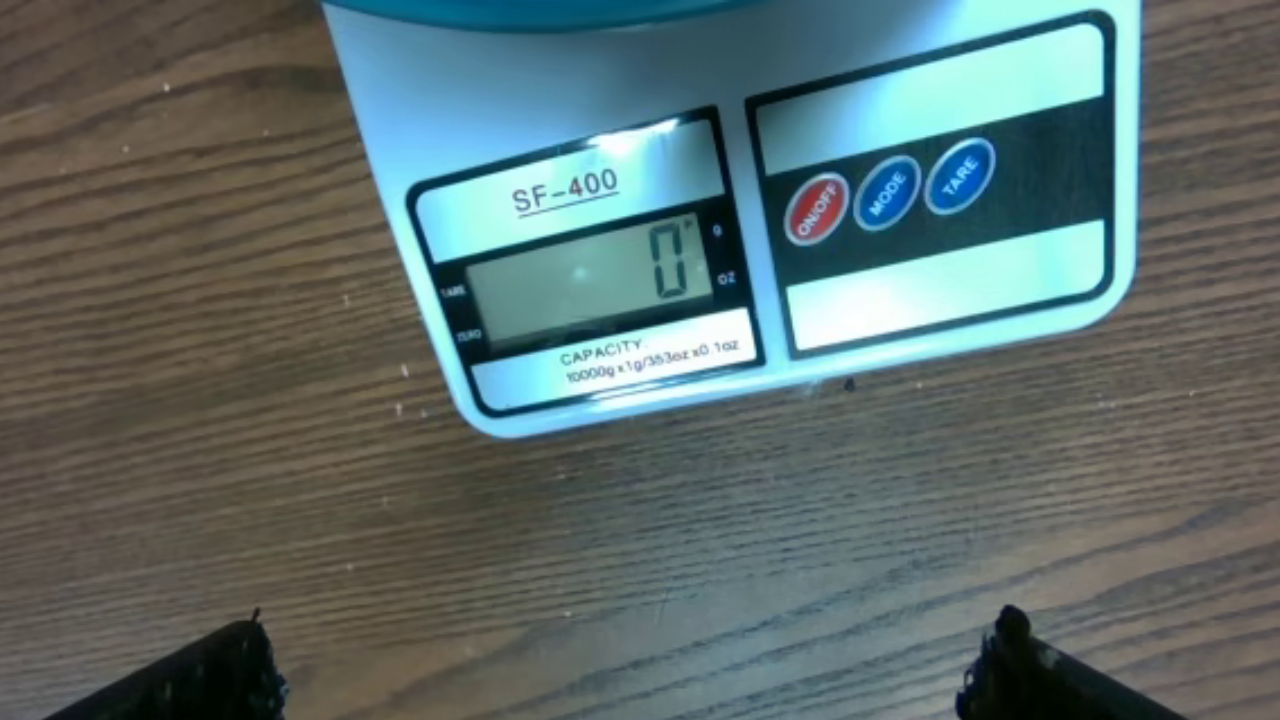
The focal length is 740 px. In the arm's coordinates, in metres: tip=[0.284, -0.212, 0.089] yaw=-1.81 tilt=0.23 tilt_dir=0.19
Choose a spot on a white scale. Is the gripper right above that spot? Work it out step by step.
White scale: pixel (750, 226)
Where the gripper would land: (671, 447)
Gap right in the image: about 0.016 m
Gap up in the image: about 0.055 m
Image right, in the arm's axes = (cos(yaw), sin(yaw)) = (cos(-1.81), sin(-1.81)) = (-0.237, -0.972)
Image up, in the arm's axes = (-sin(yaw), cos(yaw)) = (0.972, -0.237)
Move = gap right * image right + gap up * image up = 0.016 * (-0.237, -0.972) + 0.055 * (0.972, -0.237) = (0.050, -0.029) m
Target = tip + move = (0.284, -0.212) + (0.050, -0.029) = (0.334, -0.241) m
Distance to move = sqrt(0.050^2 + (-0.029)^2) = 0.058 m
Lined up (within 0.02 m)? 0.058 >= 0.02, so no
